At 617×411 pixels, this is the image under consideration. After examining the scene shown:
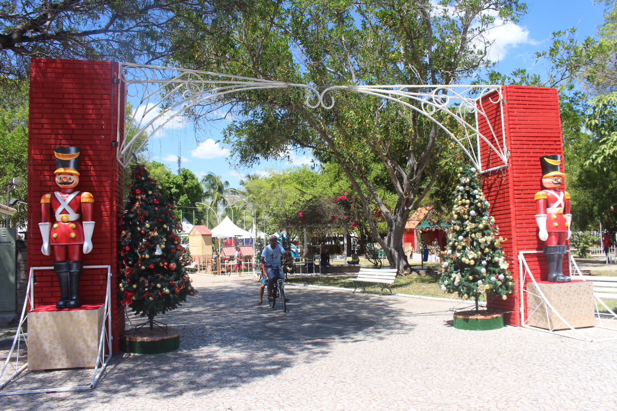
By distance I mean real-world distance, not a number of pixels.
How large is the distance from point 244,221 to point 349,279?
3716cm

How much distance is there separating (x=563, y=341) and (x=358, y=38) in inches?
406

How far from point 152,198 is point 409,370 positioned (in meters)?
4.53

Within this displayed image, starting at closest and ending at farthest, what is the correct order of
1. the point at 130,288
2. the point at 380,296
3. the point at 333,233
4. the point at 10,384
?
1. the point at 10,384
2. the point at 130,288
3. the point at 380,296
4. the point at 333,233

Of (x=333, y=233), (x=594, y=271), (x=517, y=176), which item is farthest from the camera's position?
(x=333, y=233)

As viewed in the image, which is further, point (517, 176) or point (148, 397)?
point (517, 176)

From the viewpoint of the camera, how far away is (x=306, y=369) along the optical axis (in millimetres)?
5402

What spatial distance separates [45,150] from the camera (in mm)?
6199

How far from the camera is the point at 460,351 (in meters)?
6.12

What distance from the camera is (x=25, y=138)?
1848cm

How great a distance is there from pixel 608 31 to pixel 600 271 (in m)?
9.48

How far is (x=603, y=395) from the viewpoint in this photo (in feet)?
14.1

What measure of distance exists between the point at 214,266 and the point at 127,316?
18350mm

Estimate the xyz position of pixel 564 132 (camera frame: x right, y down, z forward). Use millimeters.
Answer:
(10406, -2985, 17312)

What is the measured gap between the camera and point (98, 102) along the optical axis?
21.0 feet

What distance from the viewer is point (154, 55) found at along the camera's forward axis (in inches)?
381

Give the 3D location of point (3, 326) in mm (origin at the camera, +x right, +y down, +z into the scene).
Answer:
(-6372, 2524, 8883)

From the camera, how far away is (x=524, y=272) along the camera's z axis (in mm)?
7523

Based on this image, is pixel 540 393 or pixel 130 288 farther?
pixel 130 288

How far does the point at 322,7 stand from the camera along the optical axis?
12.5 metres

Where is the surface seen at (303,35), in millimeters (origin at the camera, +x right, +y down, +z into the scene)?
(-140, -5120, 12789)

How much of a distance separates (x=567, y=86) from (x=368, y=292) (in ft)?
31.3

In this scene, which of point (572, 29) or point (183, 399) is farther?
point (572, 29)
